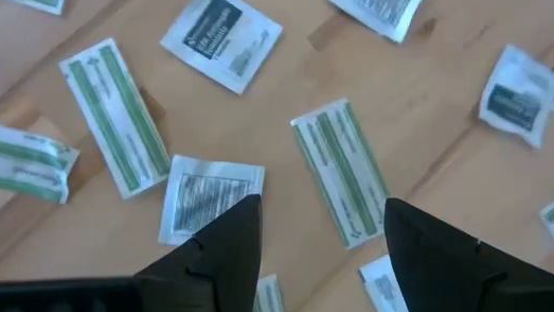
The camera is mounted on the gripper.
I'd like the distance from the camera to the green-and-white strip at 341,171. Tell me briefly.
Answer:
216 mm, roughly.
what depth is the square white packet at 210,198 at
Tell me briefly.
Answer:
Depth: 211 mm.
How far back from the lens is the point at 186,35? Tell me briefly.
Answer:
Estimated at 211 mm.
